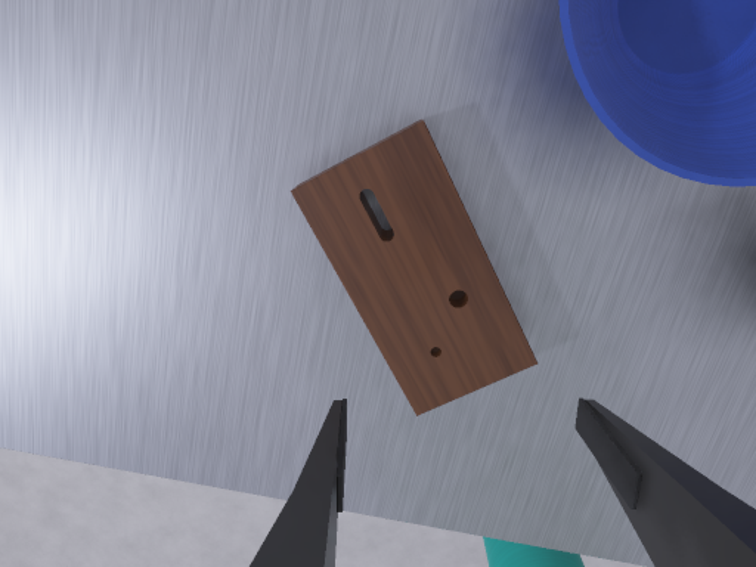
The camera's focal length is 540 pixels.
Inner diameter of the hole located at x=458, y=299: 9 mm
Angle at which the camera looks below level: 72°
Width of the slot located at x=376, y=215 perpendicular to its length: 7 mm
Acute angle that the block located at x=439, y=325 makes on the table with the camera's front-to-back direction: 32°
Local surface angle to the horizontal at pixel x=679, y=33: 0°
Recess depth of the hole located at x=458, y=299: 11 mm
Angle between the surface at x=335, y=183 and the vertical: 90°
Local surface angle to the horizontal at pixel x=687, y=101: 55°
